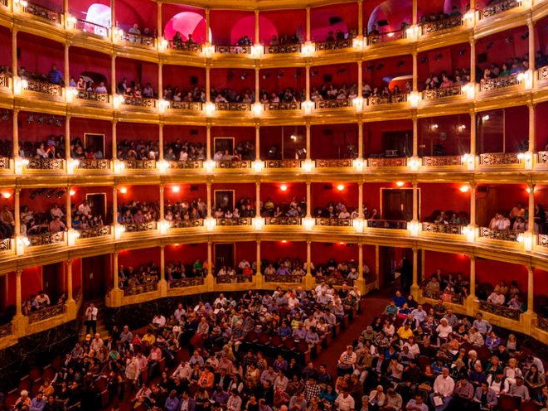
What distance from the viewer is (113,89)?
19.7m

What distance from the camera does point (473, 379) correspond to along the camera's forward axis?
45.5 ft

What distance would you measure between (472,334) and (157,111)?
1495cm

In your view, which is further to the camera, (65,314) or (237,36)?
(237,36)

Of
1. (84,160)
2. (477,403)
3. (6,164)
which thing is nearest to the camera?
(477,403)

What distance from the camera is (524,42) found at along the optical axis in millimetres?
20596

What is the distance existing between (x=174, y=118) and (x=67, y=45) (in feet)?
19.4

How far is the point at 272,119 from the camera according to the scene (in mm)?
23963

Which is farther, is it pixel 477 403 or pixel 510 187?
pixel 510 187

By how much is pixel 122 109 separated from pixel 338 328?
489 inches

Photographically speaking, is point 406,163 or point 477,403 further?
point 406,163

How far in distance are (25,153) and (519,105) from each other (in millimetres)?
18522

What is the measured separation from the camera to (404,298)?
21.4m

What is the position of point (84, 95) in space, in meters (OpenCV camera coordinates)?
(-7.65, -4.43, 18.82)

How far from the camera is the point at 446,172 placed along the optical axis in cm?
2115

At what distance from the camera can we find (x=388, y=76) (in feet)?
81.5

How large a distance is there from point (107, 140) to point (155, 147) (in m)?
2.45

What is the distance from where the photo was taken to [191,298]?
2266 cm

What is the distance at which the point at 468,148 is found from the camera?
23.2m

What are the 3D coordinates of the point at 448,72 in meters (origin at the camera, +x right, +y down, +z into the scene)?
(7.58, -5.93, 22.97)

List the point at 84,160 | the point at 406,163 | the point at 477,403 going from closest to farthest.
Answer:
the point at 477,403
the point at 84,160
the point at 406,163

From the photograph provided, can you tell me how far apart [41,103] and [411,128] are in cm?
1650

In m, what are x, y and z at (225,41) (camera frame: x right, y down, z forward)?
(-2.55, -8.53, 25.19)
